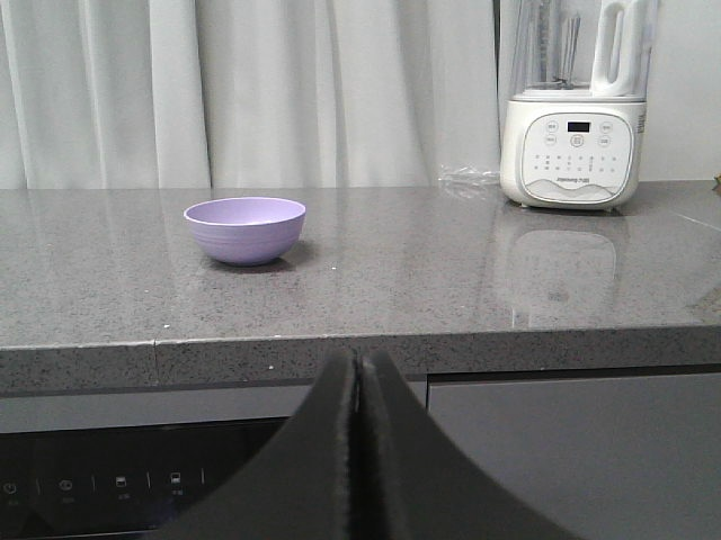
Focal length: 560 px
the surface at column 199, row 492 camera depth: 51.8 centimeters
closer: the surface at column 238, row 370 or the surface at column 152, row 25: the surface at column 238, row 370
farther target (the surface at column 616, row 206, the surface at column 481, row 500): the surface at column 616, row 206
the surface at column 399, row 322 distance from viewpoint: 48.8 centimeters
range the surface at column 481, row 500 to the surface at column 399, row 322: 42.2 centimeters
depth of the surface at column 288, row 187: 107.0 centimeters
